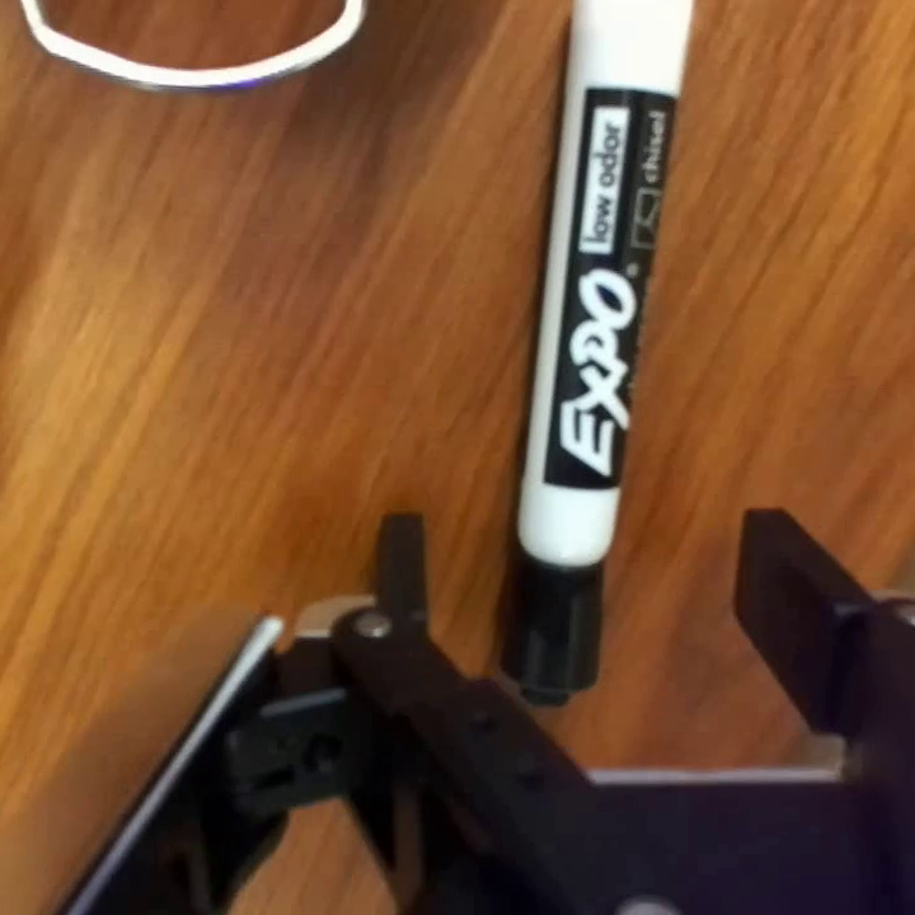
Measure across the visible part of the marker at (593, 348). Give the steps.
Physical span ~ 1.6 cm
Opposite edges: (538, 341), (635, 354)
Apparent span = sqrt((635 - 538)**2 + (354 - 341)**2) = 98 px
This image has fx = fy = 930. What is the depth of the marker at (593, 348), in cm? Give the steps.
Depth = focal length * physical span / apparent span = 930 * 1.6 / 98 = 15.2 cm
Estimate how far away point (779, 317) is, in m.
0.170
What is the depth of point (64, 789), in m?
0.092
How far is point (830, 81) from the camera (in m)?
0.162
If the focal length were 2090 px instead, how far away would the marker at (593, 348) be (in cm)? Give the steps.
Depth = focal length * physical span / apparent span = 2090 * 1.6 / 98 = 34.1 cm
